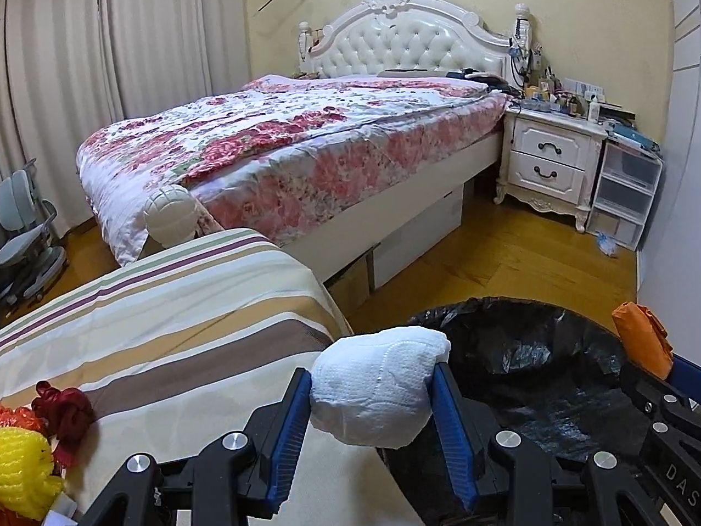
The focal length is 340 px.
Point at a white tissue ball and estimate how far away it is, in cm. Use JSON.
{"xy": [380, 391], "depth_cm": 10.9}
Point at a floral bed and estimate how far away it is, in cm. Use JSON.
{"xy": [311, 138], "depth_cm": 69.9}
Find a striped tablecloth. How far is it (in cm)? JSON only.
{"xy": [190, 319], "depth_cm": 22.5}
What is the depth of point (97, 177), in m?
0.752
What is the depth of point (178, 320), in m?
0.224
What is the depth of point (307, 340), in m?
0.210
